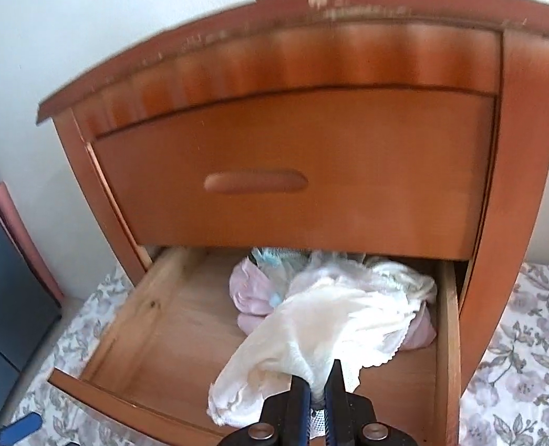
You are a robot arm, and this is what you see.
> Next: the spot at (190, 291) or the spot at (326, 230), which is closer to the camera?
The spot at (326, 230)
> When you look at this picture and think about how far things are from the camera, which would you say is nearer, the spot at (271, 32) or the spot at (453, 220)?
The spot at (271, 32)
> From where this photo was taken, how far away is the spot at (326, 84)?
Roughly 21 centimetres
